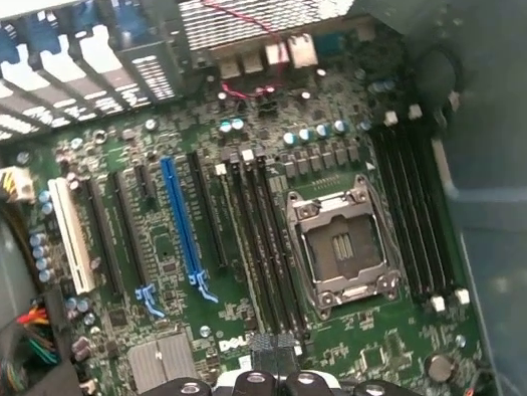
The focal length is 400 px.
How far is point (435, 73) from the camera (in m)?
0.293
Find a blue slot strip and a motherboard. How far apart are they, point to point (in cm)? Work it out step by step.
Blue slot strip: pixel (197, 274), depth ≈ 30.0 cm
Motherboard: pixel (219, 219), depth ≈ 31.4 cm
Difference in the image plane ≈ 4.4 cm
Depth difference = 31.4 - 30.0 = 1.4 cm
Total distance = √(difference in the image plane² + depth difference²) = √(4.4² + 1.4²) = 4.6 cm
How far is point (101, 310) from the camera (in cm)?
30.6
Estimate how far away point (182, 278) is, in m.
0.310
